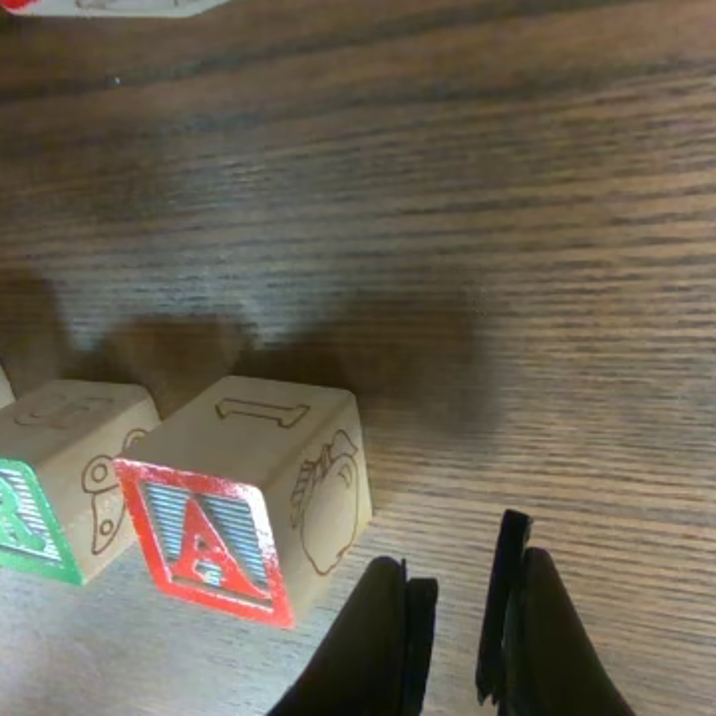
the block @ (245, 476)_width: 4.6 cm
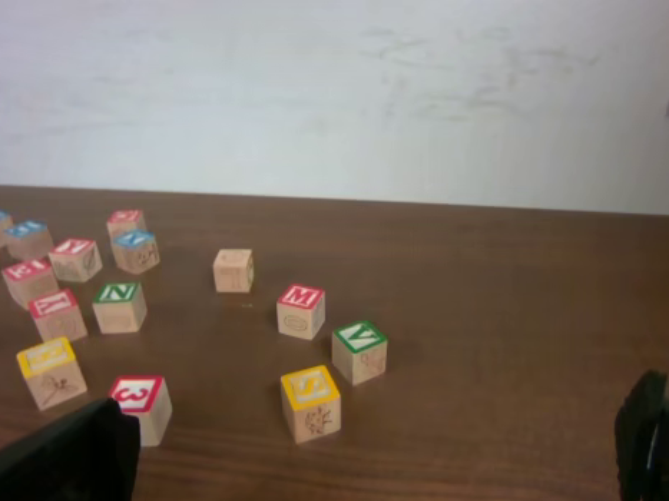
the yellow block @ (310, 388)_width: 3.0 cm
